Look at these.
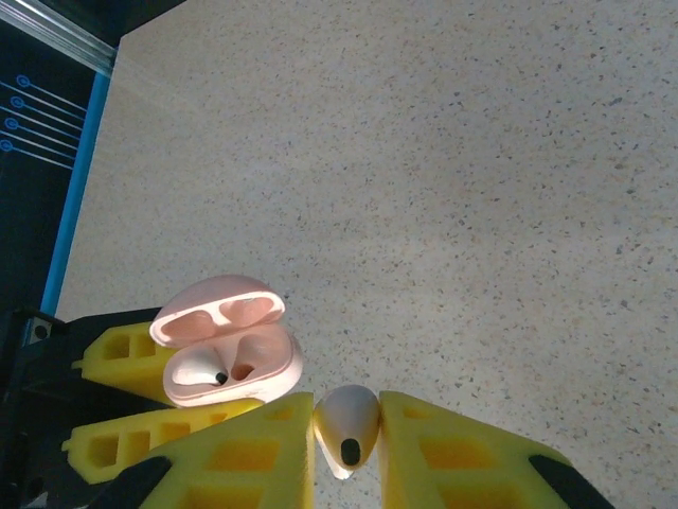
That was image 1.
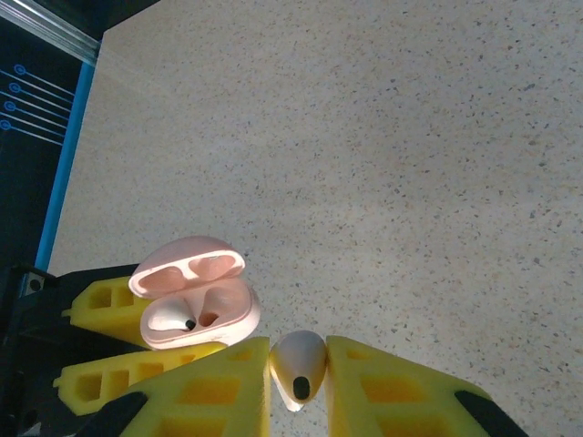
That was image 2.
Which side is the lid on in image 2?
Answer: left
